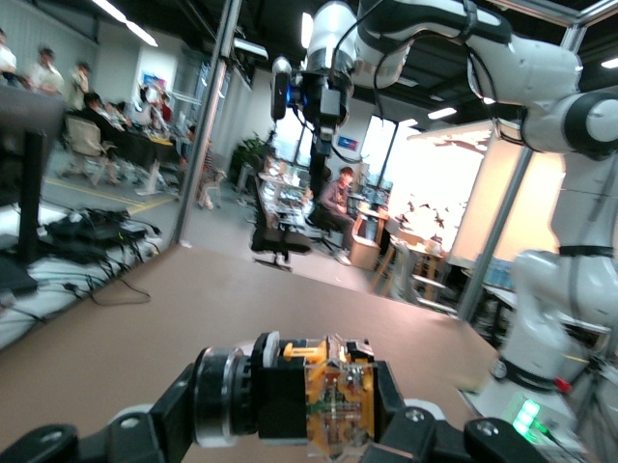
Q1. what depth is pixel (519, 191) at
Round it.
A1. approximately 134 centimeters

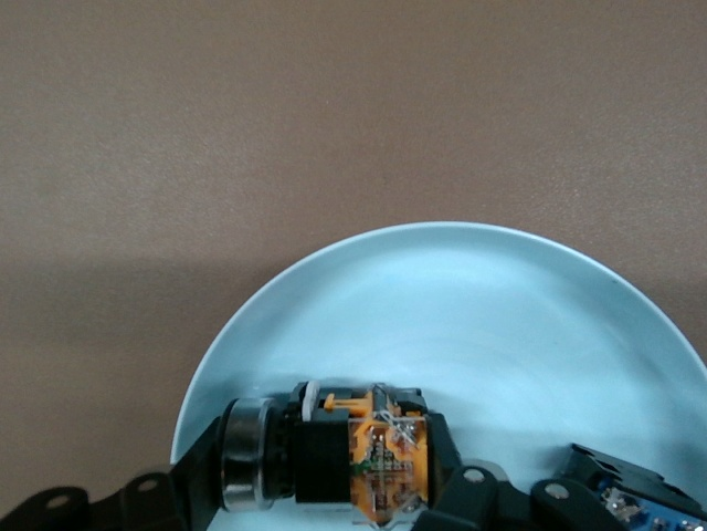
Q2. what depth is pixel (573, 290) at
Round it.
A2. approximately 14 centimeters

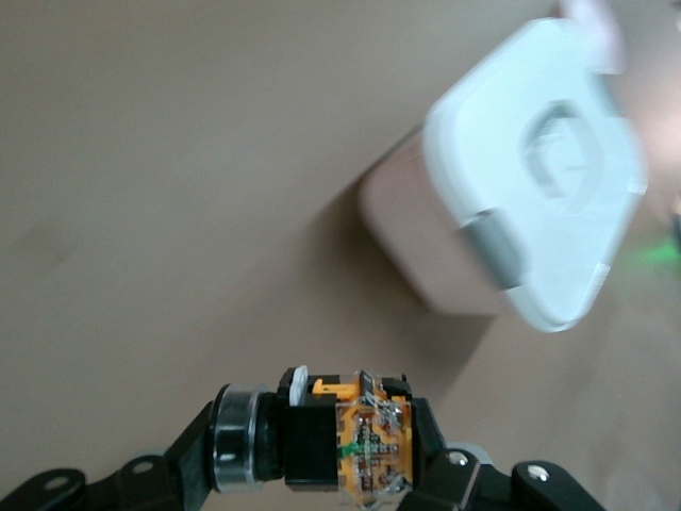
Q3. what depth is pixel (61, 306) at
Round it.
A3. approximately 30 centimeters

